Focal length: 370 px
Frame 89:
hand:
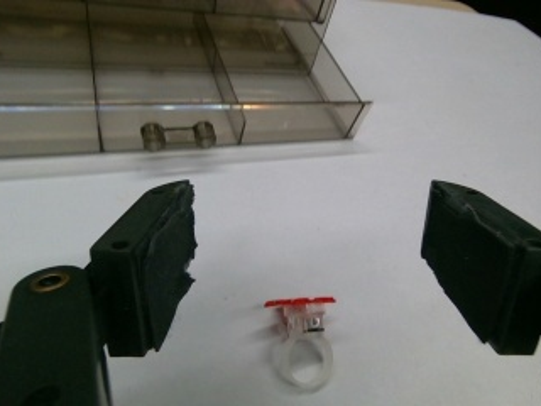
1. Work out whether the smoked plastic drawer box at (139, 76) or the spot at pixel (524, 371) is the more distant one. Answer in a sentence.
That's the smoked plastic drawer box at (139, 76).
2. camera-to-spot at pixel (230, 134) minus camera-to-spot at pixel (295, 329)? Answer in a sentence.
It's 5.8 cm farther away.
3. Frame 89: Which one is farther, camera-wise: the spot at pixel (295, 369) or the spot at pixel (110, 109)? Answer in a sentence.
The spot at pixel (110, 109) is further.
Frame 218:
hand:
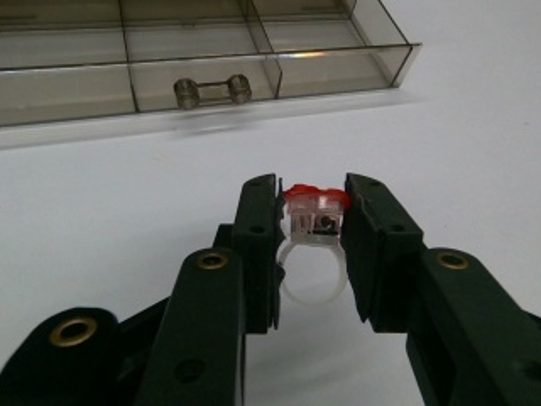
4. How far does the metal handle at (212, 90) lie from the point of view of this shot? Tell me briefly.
Close to 17.5 cm.
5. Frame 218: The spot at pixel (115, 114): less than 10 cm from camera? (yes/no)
No
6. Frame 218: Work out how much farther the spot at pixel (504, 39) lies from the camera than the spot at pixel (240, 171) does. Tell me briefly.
Looks like 9.7 cm.
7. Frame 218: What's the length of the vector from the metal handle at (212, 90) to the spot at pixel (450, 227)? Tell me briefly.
Somewhere around 12.9 cm.
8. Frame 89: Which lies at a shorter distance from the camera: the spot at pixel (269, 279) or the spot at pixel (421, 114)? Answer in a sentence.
That would be the spot at pixel (269, 279).
